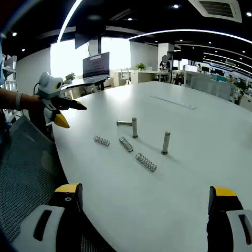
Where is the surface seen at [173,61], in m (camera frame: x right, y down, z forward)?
(1.463, -2.154, 2.975)

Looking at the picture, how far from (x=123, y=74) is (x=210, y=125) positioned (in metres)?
4.190

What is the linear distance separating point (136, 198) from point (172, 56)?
12.498 feet

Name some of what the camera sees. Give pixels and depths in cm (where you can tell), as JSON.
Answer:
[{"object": "grey mesh chair", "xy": [17, 179]}, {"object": "spring", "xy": [146, 162], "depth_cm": 22.0}]

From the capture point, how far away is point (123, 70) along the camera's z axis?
13.301 feet

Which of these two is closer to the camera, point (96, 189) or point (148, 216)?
point (148, 216)

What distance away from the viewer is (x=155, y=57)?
442.7cm

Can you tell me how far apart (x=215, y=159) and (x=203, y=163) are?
1.77 inches

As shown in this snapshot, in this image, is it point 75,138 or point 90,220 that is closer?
point 90,220

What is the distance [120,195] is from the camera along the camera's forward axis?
0.554 feet

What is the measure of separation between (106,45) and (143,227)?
4.602 metres

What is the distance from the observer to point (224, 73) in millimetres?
3525

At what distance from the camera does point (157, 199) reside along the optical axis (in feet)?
0.502

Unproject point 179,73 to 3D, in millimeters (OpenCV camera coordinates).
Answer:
(1841, -1914, 3331)

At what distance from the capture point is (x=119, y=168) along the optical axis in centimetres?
22.2

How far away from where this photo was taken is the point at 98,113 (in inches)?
19.12

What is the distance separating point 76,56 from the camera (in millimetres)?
3091
